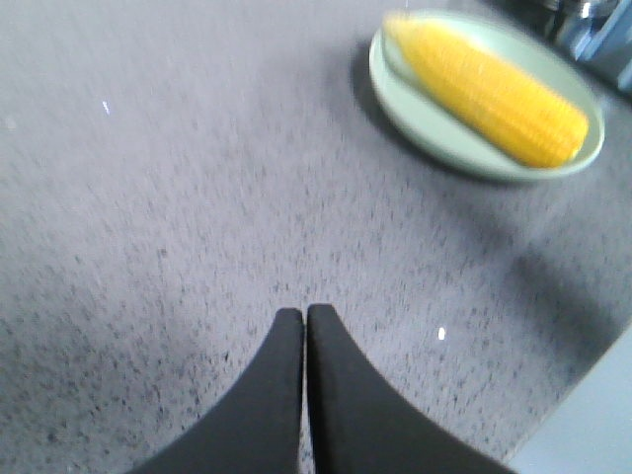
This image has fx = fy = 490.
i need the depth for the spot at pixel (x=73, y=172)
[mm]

295

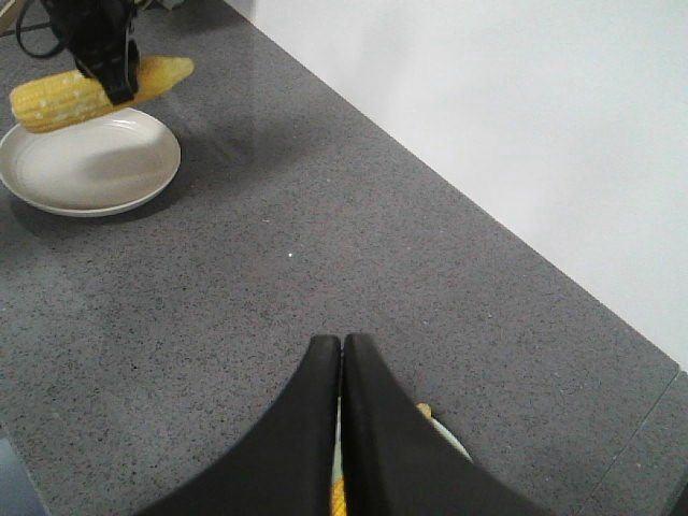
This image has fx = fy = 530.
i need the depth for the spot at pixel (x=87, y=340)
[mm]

493

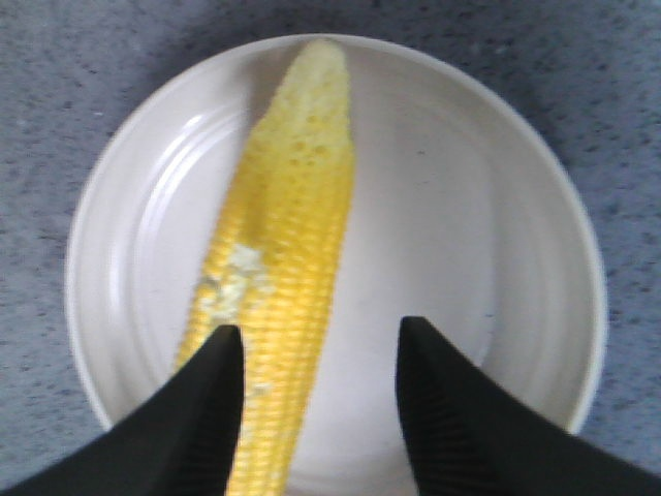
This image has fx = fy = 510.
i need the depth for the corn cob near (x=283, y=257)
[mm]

163

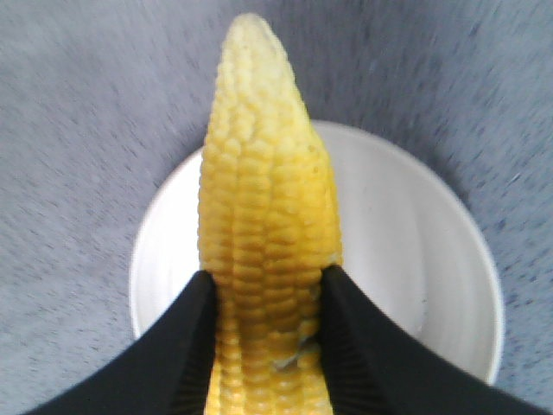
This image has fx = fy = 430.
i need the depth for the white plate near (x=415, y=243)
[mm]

216

